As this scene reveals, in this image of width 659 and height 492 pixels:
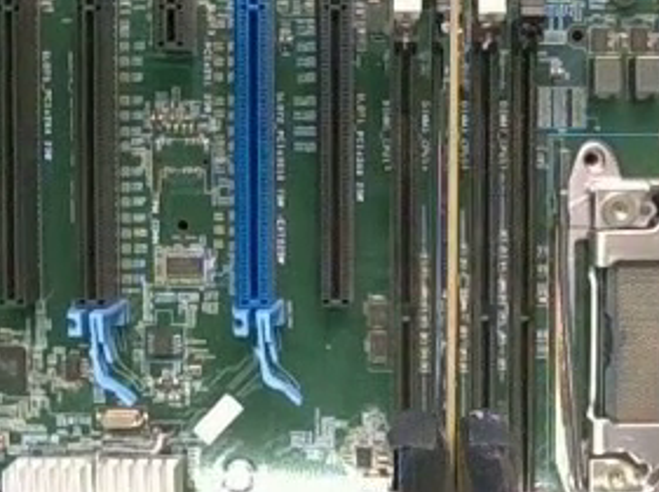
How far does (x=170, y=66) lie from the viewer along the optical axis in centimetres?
23.9

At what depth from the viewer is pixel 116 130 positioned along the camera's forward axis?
0.24 metres

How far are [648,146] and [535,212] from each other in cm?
3.4

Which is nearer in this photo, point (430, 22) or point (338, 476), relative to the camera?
point (430, 22)

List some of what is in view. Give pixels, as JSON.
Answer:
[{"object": "ram", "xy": [458, 193]}]

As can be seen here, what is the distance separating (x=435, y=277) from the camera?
0.24m

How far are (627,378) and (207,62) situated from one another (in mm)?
136

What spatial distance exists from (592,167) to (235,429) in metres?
0.12

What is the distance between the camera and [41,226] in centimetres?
24.5

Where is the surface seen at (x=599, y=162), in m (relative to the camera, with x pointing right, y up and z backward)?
(0.070, 0.022, -0.235)

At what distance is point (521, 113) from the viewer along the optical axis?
23.2cm

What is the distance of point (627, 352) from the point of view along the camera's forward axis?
23.8 cm

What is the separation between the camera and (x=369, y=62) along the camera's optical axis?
23.6cm

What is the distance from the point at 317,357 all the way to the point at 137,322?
48 millimetres

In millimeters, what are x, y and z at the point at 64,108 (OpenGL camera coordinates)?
(-68, 36, -241)

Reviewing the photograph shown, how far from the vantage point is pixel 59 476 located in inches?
9.63
